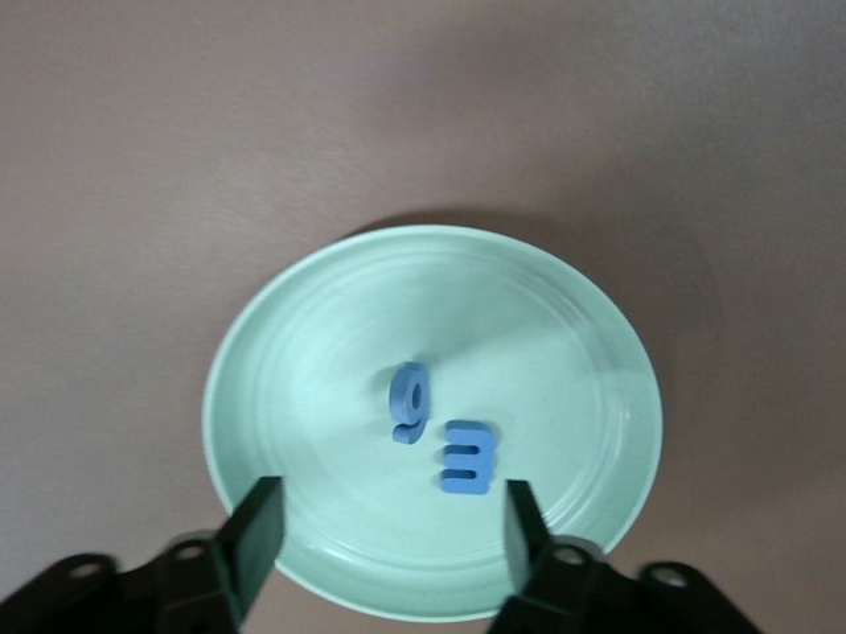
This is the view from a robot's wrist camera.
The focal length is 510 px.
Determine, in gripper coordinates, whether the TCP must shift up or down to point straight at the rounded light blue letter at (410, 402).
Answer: Up.
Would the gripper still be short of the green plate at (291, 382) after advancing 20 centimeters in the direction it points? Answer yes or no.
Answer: No.
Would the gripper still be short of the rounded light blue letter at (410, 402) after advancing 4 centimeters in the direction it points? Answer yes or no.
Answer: Yes.
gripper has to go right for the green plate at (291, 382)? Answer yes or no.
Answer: No.
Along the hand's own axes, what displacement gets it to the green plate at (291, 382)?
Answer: Left 5.3 centimeters, then up 2.8 centimeters, then forward 7.8 centimeters.
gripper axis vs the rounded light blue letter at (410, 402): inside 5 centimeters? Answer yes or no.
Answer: Yes.
